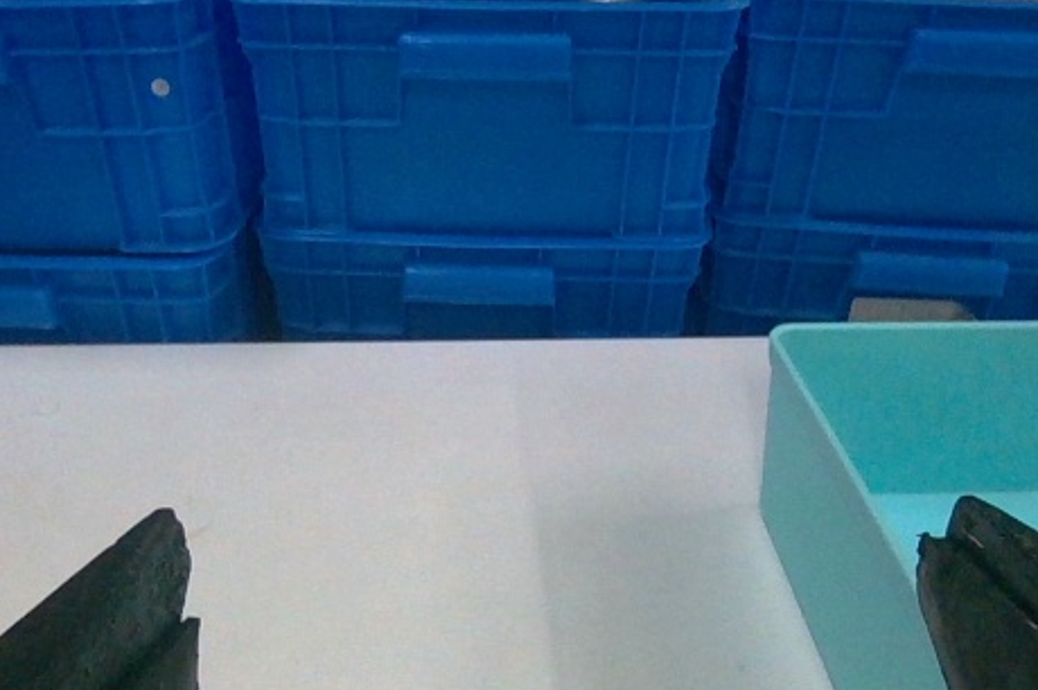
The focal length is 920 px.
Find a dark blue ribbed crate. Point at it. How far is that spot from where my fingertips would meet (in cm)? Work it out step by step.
Where the fingertips would meet: pixel (568, 523), depth ~ 10.0 cm
Dark blue ribbed crate: pixel (529, 111), depth ~ 57.4 cm
Ahead = object depth - fingertip depth = 57.4 - 10.0 = 47.4 cm
Right of the fingertips ~ 1.6 cm
Down from the fingertips ~ -15.2 cm
Straight-line distance = sqrt(ahead**2 + right**2 + down**2) = sqrt(47.4**2 + 1.6**2 + (-15.2)**2) = 49.8 cm
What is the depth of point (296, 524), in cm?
46.0
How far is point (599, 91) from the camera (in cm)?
56.6
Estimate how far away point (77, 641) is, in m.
0.080
